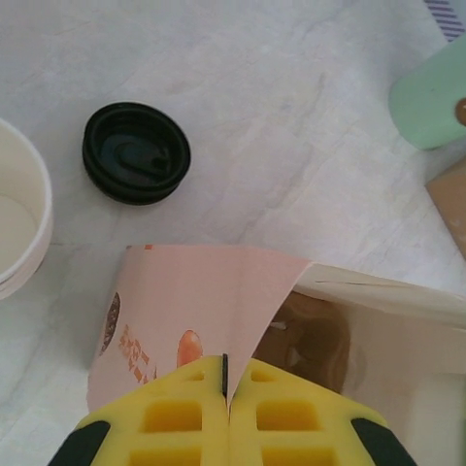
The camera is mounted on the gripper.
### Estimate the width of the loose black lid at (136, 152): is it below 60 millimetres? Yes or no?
No

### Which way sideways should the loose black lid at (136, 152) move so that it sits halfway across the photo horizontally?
Right

